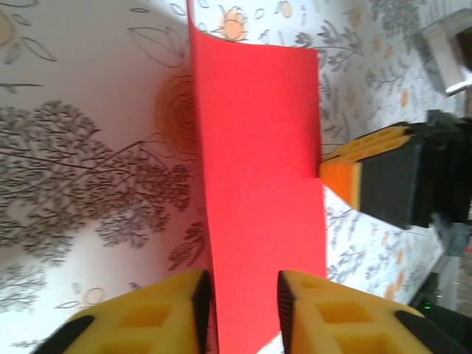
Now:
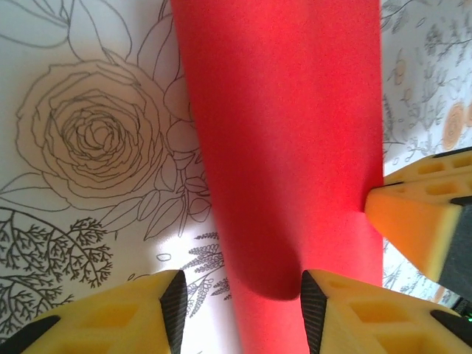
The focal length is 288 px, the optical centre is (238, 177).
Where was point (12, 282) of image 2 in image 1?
[143, 197]
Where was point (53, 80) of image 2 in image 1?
[173, 84]
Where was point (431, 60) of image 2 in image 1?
[370, 91]
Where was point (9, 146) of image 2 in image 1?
[152, 116]
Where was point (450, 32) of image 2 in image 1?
[381, 74]
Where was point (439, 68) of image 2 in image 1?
[377, 97]
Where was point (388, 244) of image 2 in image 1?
[354, 224]
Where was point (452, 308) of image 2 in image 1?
[411, 299]
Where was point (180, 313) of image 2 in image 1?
on the gripper
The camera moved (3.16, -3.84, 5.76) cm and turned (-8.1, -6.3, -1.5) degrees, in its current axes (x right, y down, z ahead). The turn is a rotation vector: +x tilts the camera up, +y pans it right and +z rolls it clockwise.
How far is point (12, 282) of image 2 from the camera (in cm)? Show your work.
Same point in image 1: (143, 197)
Lens distortion: small
Without the rotation = (143, 197) rotated by (8.1, 6.3, 1.5) degrees = (177, 154)
Disparity in x = 177 - 12 = 165 px
Pixels from centre = 177 - 238 = -61 px
Depth = (focal length * move right - pixels from centre * move ahead) / disparity = (288 * 3.16 - (-61) * 5.76) / 165 = (910.08 - (-351.36)) / 165 = 1261.44 / 165 = 7.6 cm
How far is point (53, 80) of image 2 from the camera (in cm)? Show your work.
Same point in image 1: (173, 84)
Lens distortion: small
Without the rotation = (173, 84) rotated by (8.1, 6.3, 1.5) degrees = (206, 37)
Disparity in x = 206 - 53 = 153 px
Pixels from centre = 206 - 238 = -32 px
Depth = (focal length * move right - pixels from centre * move ahead) / disparity = (288 * 3.16 - (-32) * 5.76) / 153 = (910.08 - (-184.32)) / 153 = 1094.4 / 153 = 7.2 cm
